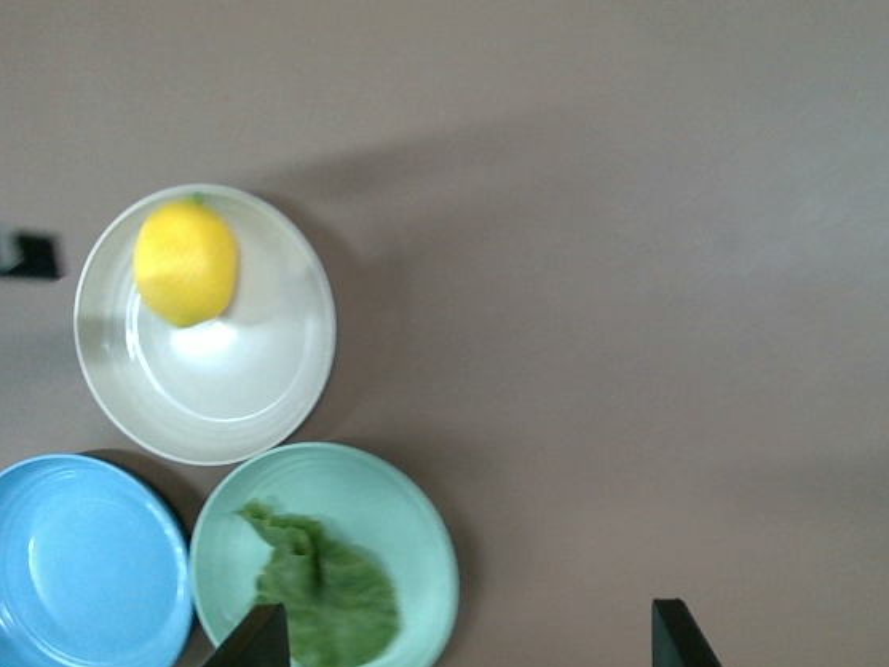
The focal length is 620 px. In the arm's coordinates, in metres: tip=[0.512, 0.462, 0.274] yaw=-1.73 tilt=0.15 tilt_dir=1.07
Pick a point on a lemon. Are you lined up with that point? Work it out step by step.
Lemon: at (184, 254)
Going straight down, the gripper lands at: (548, 445)
Error right in the image ≈ -0.226 m
Error up in the image ≈ 0.130 m
Image right, in the arm's axes = (cos(yaw), sin(yaw)) = (cos(-1.73), sin(-1.73)) = (-0.159, -0.987)
Image up, in the arm's axes = (-sin(yaw), cos(yaw)) = (0.987, -0.159)
Move = error right × image right + error up × image up = -0.226 × (-0.159, -0.987) + 0.130 × (0.987, -0.159) = (0.164, 0.202) m
Target = tip + move = (0.512, 0.462) + (0.164, 0.202) = (0.676, 0.664) m
Distance to move = √(0.164² + 0.202²) = 0.260 m
Lined up (within 0.02 m)? 0.260 ≥ 0.02, so no
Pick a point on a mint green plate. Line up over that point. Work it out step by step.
Mint green plate: at (340, 485)
Going straight down, the gripper lands at: (548, 445)
Error right in the image ≈ -0.150 m
Error up in the image ≈ -0.030 m
Image right, in the arm's axes = (cos(yaw), sin(yaw)) = (cos(-1.73), sin(-1.73)) = (-0.159, -0.987)
Image up, in the arm's axes = (-sin(yaw), cos(yaw)) = (0.987, -0.159)
Move = error right × image right + error up × image up = -0.150 × (-0.159, -0.987) + (-0.030) × (0.987, -0.159) = (-0.006, 0.153) m
Target = tip + move = (0.512, 0.462) + (-0.006, 0.153) = (0.506, 0.615) m
Distance to move = √((-0.006)² + 0.153²) = 0.153 m
Lined up already (within 0.02 m)? 0.153 ≥ 0.02, so no
